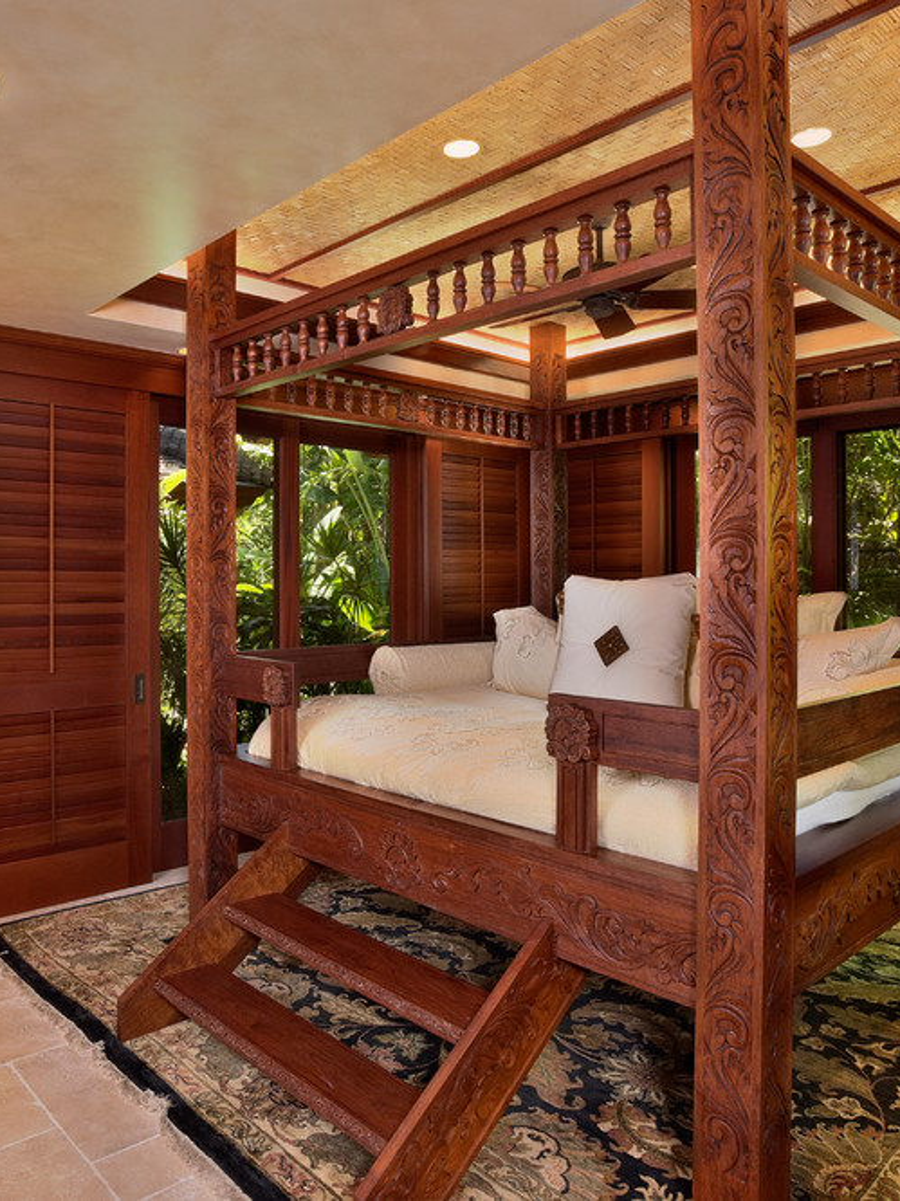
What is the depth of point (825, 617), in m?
3.658
